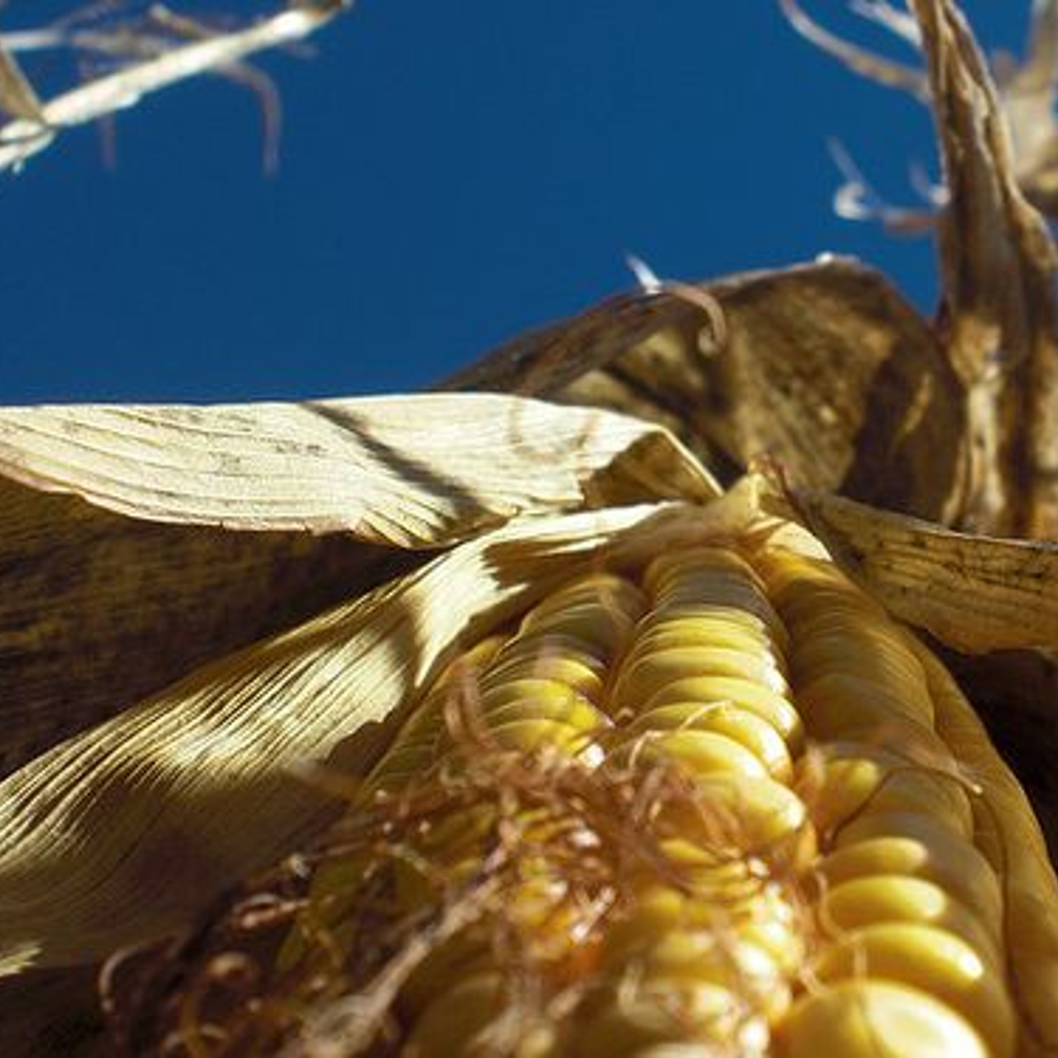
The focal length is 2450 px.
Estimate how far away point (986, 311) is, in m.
0.22
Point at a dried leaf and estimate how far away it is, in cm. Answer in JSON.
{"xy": [765, 379], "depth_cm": 21.6}
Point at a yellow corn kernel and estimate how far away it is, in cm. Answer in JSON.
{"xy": [723, 726], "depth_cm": 13.0}
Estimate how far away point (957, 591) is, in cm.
15.4
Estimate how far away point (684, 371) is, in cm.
20.9
